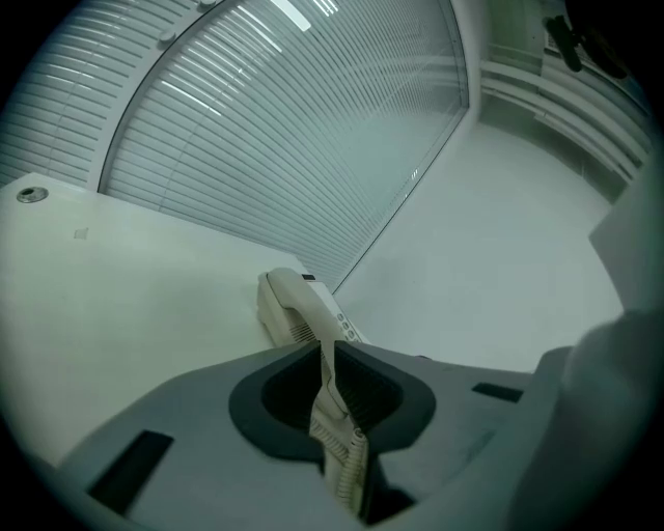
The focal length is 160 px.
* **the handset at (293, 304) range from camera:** 18.7 cm
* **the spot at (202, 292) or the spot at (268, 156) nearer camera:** the spot at (202, 292)
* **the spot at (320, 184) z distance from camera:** 50.1 cm
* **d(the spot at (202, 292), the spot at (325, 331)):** 19.2 cm
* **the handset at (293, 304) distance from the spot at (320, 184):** 45.4 cm
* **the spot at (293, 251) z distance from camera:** 61.9 cm
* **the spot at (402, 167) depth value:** 69.6 cm
